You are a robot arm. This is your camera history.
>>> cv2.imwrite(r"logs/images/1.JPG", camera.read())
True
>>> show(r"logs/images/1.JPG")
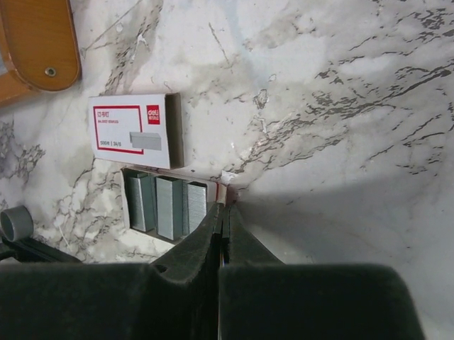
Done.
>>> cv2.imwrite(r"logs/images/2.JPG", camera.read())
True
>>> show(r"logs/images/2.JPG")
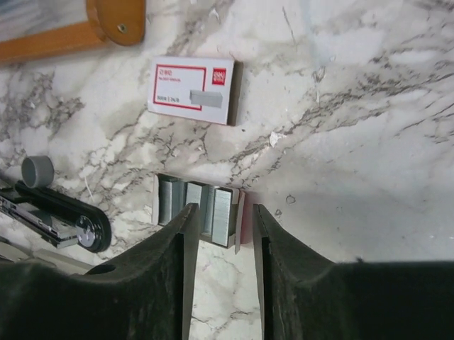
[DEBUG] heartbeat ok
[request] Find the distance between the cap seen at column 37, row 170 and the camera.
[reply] about 30.1 cm
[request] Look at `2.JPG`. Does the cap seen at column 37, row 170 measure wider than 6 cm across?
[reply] no
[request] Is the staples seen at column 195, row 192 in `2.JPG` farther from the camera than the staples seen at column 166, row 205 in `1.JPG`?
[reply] yes
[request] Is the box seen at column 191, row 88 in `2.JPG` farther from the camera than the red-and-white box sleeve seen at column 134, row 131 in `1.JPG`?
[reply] yes
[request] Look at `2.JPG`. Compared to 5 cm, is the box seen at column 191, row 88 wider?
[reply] no
